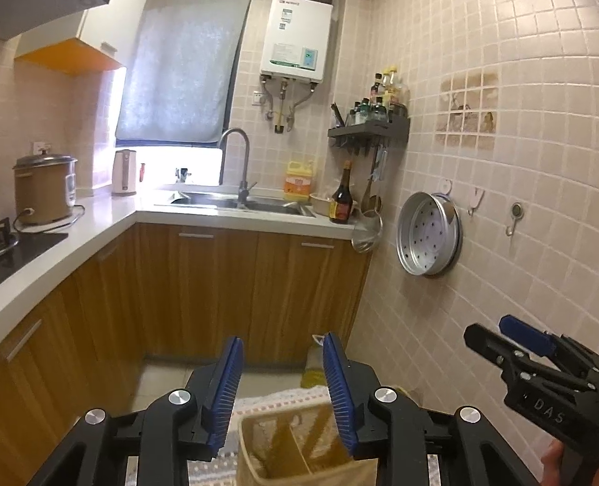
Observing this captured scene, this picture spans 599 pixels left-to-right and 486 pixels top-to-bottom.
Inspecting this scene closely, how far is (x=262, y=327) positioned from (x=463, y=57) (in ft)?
4.523

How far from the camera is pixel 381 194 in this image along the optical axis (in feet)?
3.825

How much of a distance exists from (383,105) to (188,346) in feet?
4.561

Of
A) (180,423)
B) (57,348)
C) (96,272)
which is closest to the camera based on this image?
(180,423)

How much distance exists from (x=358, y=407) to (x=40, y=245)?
87.0 cm

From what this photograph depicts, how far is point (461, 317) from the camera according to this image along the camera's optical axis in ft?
2.249

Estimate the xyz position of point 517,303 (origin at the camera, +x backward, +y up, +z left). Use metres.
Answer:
(-0.506, -0.123, -0.503)

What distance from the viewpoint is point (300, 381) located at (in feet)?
4.507

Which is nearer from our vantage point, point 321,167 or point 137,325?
point 137,325

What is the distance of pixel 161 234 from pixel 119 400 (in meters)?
0.705

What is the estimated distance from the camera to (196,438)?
0.057 meters

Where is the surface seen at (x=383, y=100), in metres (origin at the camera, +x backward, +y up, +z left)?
(-1.015, 0.575, -0.338)

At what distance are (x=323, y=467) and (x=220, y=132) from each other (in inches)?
63.33

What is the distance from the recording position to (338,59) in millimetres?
1358

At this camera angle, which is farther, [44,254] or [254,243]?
[254,243]

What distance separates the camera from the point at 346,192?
121.7cm

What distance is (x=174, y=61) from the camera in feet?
4.291

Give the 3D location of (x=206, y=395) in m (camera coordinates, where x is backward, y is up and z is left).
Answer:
(-0.075, -0.046, 0.028)

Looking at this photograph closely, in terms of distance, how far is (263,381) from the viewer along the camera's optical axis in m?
1.336

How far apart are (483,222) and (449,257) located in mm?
151

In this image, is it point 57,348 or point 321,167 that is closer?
point 57,348

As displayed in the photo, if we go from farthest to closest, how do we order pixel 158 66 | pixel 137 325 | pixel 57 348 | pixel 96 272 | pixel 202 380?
pixel 158 66 → pixel 137 325 → pixel 96 272 → pixel 57 348 → pixel 202 380

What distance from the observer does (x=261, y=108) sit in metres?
1.515
